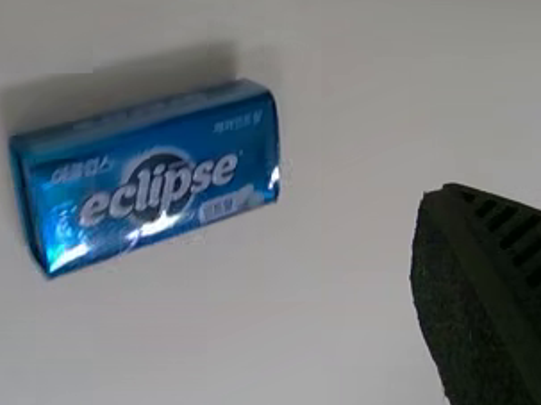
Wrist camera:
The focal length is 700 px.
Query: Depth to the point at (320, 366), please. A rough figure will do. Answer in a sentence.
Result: The range from the camera to the point at (320, 366) is 29 cm.
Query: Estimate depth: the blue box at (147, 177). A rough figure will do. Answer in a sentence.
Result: The range from the camera to the blue box at (147, 177) is 18 cm.
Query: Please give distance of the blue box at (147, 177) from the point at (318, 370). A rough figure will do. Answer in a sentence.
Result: The vector from the blue box at (147, 177) to the point at (318, 370) has a length of 15 cm.
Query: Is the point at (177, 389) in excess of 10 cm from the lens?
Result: yes
